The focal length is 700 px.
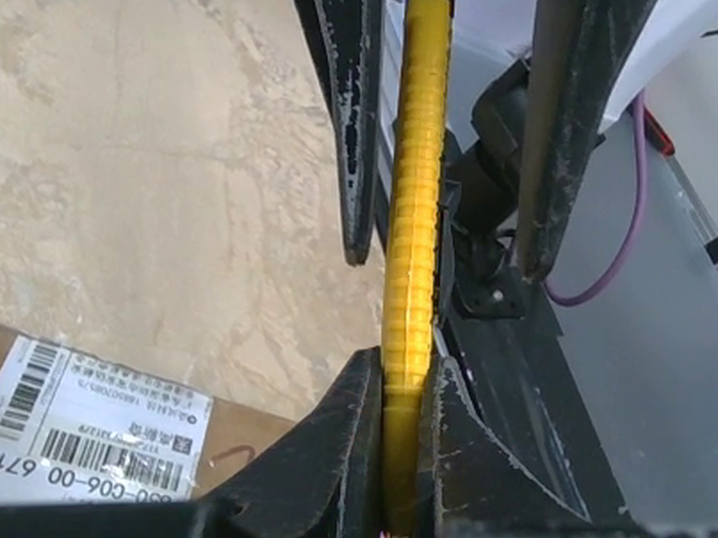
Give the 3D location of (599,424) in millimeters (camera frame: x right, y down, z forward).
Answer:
(191, 124, 534)

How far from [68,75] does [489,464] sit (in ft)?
1.411

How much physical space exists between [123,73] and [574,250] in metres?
0.426

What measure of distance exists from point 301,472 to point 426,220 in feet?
0.205

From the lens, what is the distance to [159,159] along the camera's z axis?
17.59 inches

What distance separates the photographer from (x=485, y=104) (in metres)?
0.491

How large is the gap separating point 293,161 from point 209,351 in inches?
7.06

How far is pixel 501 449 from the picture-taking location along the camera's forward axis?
92 millimetres

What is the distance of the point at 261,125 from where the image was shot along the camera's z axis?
0.519 m

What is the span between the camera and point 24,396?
0.256 metres

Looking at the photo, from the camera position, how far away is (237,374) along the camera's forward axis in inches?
15.45

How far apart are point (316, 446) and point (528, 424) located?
0.426m

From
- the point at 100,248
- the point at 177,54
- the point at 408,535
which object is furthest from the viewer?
the point at 177,54

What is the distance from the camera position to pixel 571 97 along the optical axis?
123mm

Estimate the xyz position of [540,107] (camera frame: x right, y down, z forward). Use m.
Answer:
(0.037, -0.033, 0.139)

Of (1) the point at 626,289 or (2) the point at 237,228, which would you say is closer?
(2) the point at 237,228

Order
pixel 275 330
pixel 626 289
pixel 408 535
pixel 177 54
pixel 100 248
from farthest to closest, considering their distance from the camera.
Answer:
pixel 626 289 > pixel 177 54 > pixel 275 330 > pixel 100 248 > pixel 408 535

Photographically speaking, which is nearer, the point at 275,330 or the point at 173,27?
the point at 275,330

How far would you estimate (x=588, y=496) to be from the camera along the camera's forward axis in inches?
18.95

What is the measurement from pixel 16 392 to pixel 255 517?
0.710ft

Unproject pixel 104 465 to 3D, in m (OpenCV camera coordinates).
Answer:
(-0.088, 0.069, 0.256)

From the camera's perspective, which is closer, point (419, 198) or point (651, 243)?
point (419, 198)

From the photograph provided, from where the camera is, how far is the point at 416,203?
0.134 meters
